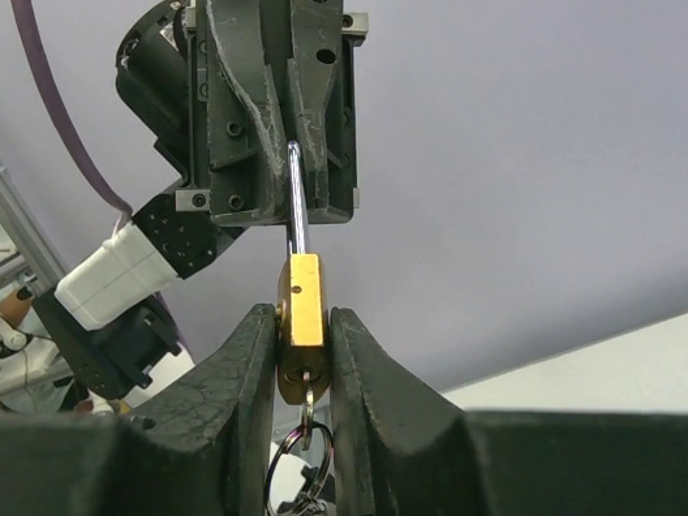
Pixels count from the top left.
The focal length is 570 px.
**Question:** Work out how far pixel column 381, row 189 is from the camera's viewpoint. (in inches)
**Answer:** 29.5 inches.

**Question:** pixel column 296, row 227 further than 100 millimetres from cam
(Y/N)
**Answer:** Y.

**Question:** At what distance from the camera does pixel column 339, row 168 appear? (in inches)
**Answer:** 9.1 inches.

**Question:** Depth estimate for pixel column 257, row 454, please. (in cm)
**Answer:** 8.1 centimetres.

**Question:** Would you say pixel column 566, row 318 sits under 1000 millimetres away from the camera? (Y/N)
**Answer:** Y.

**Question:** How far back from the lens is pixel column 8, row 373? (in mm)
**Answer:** 1365 millimetres.

